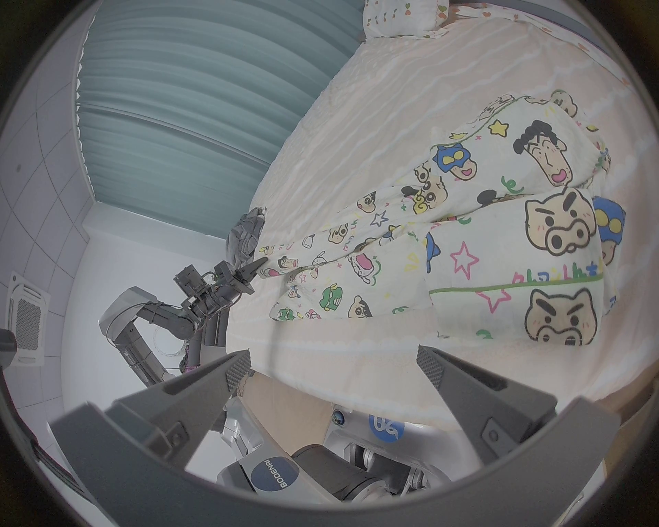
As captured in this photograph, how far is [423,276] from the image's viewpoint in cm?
16.8

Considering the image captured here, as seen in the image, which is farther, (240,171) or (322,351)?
(240,171)

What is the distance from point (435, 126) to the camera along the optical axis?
7.63 inches

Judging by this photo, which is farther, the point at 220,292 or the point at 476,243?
the point at 220,292

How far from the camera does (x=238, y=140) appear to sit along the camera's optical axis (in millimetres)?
1298

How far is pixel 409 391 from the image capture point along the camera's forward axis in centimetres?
15.6

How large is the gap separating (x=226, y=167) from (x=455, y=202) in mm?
2030

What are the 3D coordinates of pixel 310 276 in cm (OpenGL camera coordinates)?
(-3.6, -2.4, -34.4)

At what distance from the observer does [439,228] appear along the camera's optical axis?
13.9cm

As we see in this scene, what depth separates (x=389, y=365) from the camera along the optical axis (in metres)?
0.18

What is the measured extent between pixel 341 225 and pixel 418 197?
0.466 ft

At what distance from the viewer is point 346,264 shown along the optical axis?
26.8 cm

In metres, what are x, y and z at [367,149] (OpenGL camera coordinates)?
(0.078, 0.229, -0.312)

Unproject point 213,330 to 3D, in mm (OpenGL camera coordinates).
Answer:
(-1628, -942, -2150)

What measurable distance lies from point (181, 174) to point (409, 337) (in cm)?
238.4

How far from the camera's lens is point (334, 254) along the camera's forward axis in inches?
11.23

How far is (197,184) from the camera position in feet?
5.33

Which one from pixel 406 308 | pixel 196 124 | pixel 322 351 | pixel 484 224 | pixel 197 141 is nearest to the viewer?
pixel 484 224

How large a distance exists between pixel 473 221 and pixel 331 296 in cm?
21.7

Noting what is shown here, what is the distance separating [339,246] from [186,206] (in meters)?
2.58

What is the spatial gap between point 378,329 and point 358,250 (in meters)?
0.11

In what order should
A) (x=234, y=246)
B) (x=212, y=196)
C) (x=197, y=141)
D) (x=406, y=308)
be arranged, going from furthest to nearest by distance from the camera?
(x=212, y=196) > (x=197, y=141) > (x=234, y=246) > (x=406, y=308)

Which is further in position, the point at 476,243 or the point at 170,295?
the point at 170,295
